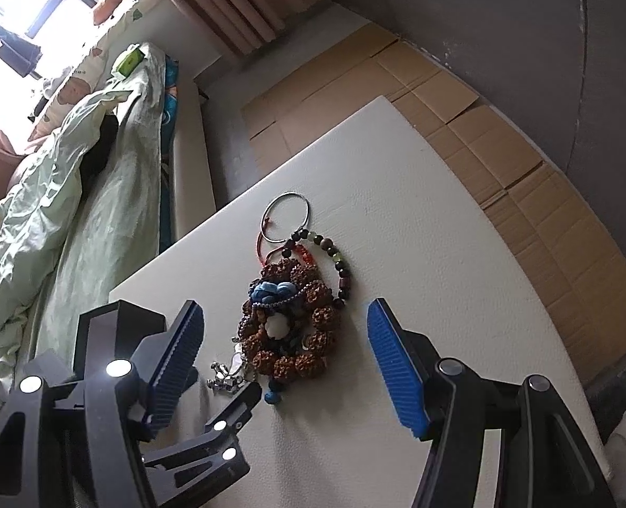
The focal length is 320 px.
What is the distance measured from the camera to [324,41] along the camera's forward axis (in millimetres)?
1181

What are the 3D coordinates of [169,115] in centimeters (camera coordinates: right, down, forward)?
(-47.8, -46.2, 93.7)

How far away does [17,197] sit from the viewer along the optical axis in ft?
2.903

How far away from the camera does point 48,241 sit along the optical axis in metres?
0.588

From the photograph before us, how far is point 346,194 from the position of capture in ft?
0.880

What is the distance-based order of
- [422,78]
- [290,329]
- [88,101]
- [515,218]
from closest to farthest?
[290,329]
[515,218]
[88,101]
[422,78]

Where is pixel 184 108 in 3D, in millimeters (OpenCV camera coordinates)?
(-496, -565, 1100)

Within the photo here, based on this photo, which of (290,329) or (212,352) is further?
(212,352)

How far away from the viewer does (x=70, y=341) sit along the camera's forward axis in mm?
435

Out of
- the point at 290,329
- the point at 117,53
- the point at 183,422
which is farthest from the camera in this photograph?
the point at 117,53

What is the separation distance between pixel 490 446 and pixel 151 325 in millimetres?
322

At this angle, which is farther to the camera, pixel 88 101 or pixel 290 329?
pixel 88 101

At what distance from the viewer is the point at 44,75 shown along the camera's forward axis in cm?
166.9

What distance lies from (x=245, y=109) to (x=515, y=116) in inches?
41.67

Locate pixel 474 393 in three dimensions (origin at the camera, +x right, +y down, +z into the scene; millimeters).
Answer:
(41, 35, 69)

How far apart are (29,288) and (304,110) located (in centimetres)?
105.0

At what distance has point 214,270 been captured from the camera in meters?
0.317

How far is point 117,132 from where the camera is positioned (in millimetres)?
708

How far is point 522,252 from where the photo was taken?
22.24 inches

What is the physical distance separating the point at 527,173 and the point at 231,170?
0.965 m

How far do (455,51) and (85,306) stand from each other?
3.382ft

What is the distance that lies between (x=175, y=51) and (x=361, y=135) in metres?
1.578

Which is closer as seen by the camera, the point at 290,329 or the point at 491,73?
the point at 290,329
